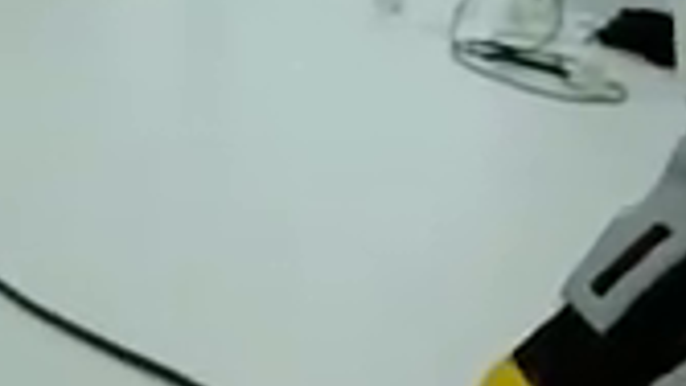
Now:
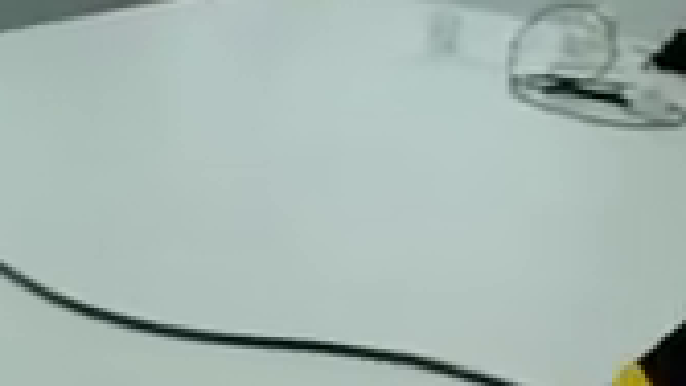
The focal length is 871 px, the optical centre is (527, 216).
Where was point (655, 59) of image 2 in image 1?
[599, 34]
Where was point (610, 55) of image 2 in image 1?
[554, 26]
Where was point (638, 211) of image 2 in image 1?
[571, 185]
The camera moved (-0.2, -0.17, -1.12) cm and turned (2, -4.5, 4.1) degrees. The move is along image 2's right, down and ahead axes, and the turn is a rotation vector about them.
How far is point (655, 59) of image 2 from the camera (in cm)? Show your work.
In image 1: (599, 34)
Lens distortion: small
With the camera's turn undone = (599, 34) rotated by (-2, 4.5, -4.1) degrees = (655, 57)
Parallax in y = 57 − 59 = -2 px, too small to triangulate
Depth ≈ 167.1 cm
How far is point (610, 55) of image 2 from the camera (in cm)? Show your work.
In image 1: (554, 26)
Lens distortion: small
With the camera's turn undone = (554, 26) rotated by (-2, 4.5, -4.1) degrees = (610, 53)
Parallax in y = 53 − 55 = -2 px, too small to triangulate
Depth ≈ 160.6 cm
